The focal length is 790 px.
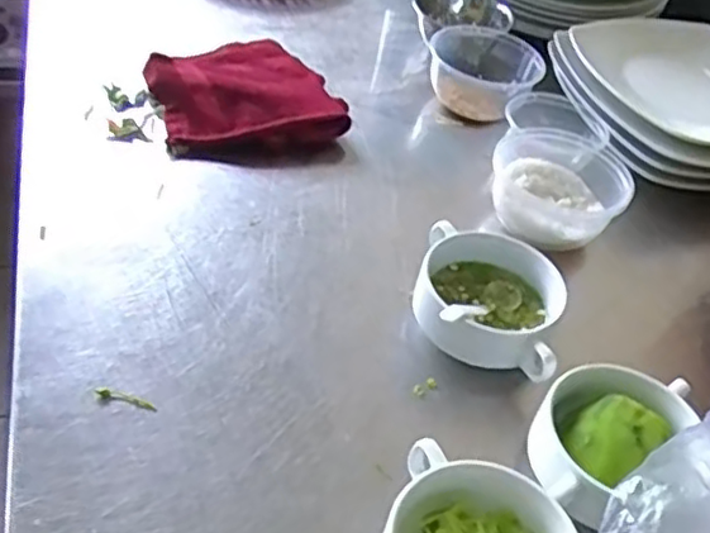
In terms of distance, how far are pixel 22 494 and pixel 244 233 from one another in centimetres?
26.1

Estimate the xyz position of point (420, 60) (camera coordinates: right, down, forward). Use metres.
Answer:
(0.075, -0.235, 0.912)

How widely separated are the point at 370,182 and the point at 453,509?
34.9cm

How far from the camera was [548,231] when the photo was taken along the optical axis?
642 mm

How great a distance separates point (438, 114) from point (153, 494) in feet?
1.70

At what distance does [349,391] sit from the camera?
52.5 cm

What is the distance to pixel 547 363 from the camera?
50.9cm

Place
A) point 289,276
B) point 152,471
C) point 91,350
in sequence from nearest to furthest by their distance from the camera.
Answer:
point 152,471
point 91,350
point 289,276

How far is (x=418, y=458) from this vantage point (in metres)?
0.45

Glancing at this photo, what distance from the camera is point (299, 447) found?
0.48 meters

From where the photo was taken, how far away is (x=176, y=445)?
47.1 centimetres

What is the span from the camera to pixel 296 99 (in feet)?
2.43

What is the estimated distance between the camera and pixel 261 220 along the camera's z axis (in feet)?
2.08

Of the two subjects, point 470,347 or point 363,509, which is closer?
point 363,509

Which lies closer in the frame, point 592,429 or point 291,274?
point 592,429

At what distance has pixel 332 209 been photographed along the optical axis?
66.2 cm

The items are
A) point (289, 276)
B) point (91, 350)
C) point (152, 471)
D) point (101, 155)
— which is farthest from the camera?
point (101, 155)

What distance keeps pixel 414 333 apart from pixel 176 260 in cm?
18.4

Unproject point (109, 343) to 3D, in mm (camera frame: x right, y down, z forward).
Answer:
(-163, 51, 522)

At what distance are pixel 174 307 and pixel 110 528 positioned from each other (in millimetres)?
170

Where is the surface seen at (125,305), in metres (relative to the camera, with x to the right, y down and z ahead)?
(-0.159, 0.027, 0.548)

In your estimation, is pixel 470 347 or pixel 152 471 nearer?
pixel 152 471

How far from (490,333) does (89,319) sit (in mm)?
271
